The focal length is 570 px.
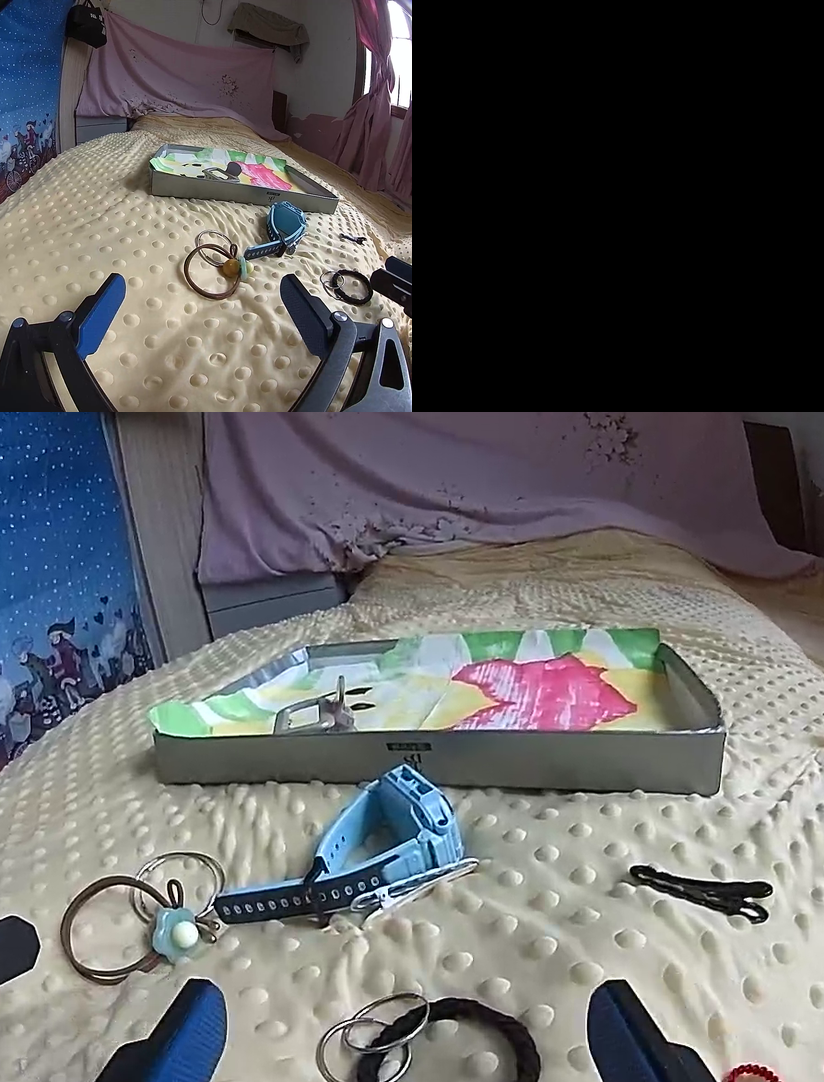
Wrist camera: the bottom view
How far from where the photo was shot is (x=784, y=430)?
4.467 ft

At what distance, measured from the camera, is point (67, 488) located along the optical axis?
988 millimetres

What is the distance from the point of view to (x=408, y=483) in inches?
60.38

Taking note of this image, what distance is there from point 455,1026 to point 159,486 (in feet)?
5.458

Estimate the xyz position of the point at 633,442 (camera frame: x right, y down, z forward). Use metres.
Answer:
(0.685, -0.984, 1.507)

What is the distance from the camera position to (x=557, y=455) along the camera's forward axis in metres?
1.568

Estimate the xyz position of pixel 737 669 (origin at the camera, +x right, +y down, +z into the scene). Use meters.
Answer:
(0.303, -0.084, 0.469)

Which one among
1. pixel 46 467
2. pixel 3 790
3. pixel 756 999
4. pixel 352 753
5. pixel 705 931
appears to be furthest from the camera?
pixel 46 467

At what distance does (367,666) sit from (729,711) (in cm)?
32.7

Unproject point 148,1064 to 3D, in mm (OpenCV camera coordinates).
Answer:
(-43, 49, 73)

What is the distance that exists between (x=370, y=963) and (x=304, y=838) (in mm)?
96

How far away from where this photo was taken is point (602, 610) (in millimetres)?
793

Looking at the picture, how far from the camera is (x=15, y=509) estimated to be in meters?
0.856

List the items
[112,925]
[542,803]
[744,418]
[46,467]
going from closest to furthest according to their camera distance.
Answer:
1. [112,925]
2. [542,803]
3. [46,467]
4. [744,418]

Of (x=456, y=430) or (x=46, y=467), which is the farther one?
(x=456, y=430)

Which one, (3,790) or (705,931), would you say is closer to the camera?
(705,931)

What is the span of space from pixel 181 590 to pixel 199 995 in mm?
1623

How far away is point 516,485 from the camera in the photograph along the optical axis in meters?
1.538

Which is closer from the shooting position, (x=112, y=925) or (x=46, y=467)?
(x=112, y=925)

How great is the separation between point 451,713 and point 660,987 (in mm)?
285

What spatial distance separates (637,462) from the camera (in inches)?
59.76

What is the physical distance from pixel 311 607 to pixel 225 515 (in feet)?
1.376

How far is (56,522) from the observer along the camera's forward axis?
0.966 m
